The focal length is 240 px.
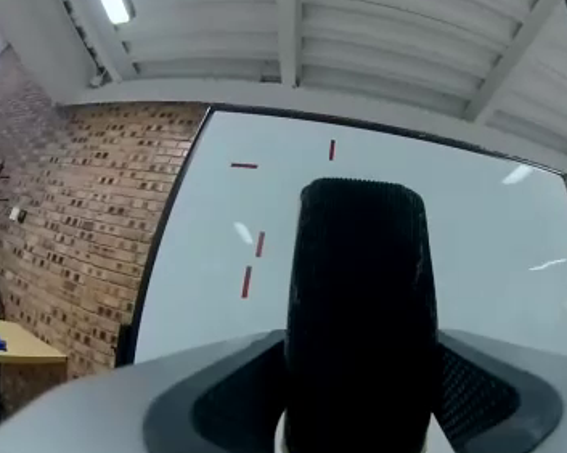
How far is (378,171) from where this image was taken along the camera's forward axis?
54.0 cm

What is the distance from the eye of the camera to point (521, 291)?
0.387 metres

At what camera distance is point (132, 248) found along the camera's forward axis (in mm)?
1341

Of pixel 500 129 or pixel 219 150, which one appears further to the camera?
pixel 500 129

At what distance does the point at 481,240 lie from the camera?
44.6 cm

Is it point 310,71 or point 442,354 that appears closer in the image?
point 442,354

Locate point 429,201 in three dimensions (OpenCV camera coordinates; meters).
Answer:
(0.340, -0.059, 0.497)

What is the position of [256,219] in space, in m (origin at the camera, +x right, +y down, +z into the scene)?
(-0.058, -0.015, 0.528)

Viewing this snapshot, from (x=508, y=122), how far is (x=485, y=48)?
84.3cm

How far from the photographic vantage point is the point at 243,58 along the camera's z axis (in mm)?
1735

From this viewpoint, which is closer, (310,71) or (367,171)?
(367,171)

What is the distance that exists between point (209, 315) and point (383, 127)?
0.611 m

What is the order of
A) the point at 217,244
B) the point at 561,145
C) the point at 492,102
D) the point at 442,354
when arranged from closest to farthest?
1. the point at 442,354
2. the point at 217,244
3. the point at 492,102
4. the point at 561,145

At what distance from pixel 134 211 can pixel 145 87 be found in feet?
3.775

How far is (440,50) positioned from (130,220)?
2.278 metres

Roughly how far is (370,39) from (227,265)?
1.715 metres

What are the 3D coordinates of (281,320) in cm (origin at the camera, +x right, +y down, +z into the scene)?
(-0.8, 17.7, 45.1)

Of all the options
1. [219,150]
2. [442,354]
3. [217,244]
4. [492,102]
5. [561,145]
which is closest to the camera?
[442,354]

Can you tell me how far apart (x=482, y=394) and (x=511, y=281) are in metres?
0.588

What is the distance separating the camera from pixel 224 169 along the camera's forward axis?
58.1cm

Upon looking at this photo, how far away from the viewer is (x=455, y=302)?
0.411 metres

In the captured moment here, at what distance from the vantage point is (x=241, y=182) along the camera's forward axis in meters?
0.564

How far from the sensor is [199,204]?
1.818ft
